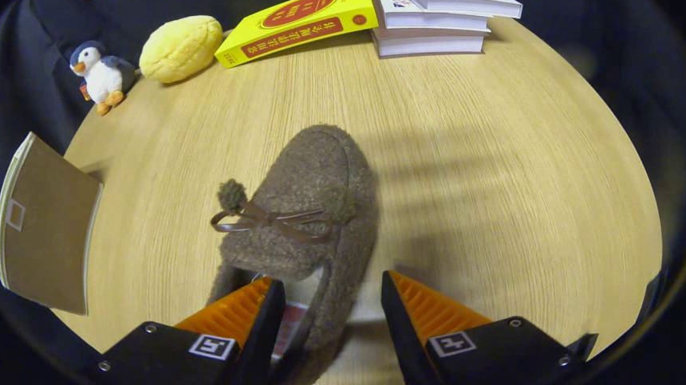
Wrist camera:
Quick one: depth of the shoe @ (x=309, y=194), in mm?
~158 millimetres

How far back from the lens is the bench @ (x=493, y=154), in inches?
~8.6 inches

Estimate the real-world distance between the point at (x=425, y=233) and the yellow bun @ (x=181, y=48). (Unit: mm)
~480 millimetres

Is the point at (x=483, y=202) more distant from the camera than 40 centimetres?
no

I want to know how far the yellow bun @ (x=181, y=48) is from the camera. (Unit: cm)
~31.7 centimetres

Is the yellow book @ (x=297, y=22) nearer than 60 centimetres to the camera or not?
yes

